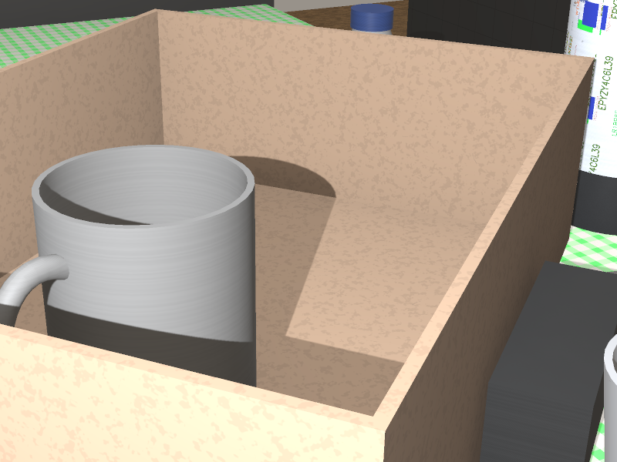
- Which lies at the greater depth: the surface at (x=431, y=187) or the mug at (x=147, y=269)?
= surface at (x=431, y=187)
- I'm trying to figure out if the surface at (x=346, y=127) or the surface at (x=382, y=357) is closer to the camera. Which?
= surface at (x=382, y=357)
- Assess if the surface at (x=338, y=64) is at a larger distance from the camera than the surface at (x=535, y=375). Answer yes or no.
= yes
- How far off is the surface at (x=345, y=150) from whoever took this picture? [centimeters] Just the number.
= 66.9
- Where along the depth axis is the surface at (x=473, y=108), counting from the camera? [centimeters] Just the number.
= 62.3
